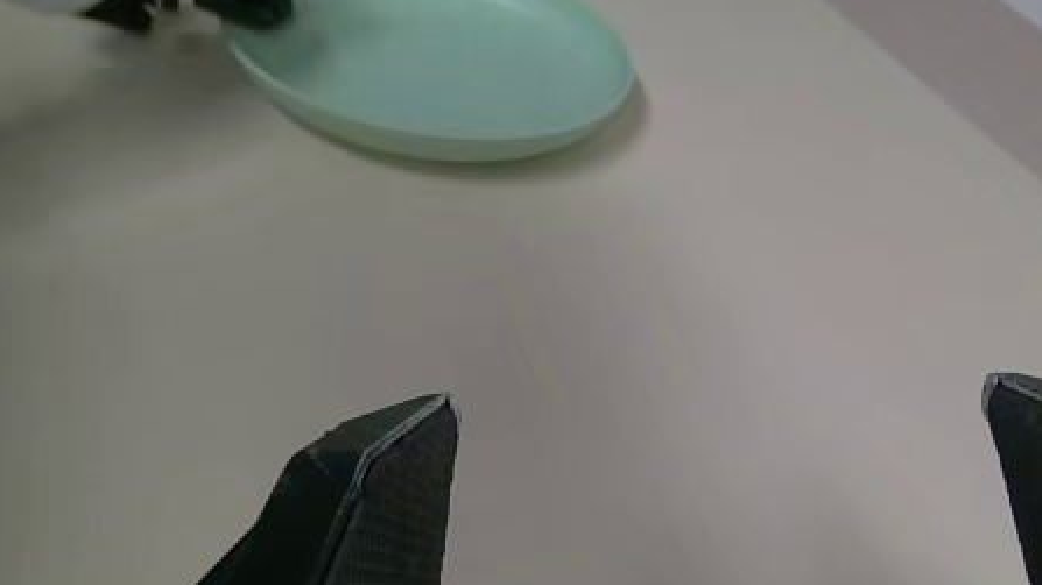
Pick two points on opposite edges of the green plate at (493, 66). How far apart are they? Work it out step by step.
Physical size ≈ 17.3 cm
Edge pixels: (274, 30), (631, 89)
Size in pixels = √((631 - 274)² + (89 - 30)²) = 362 px
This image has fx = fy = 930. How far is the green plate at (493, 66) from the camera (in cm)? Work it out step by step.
Depth = focal length × physical size / size in pixels = 930 × 17.3 / 362 = 44.4 cm
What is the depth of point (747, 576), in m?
0.277
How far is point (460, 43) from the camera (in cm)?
48.1
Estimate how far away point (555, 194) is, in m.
0.408
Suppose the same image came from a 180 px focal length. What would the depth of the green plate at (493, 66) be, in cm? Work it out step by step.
Depth = focal length × physical size / size in pixels = 180 × 17.3 / 362 = 8.6 cm
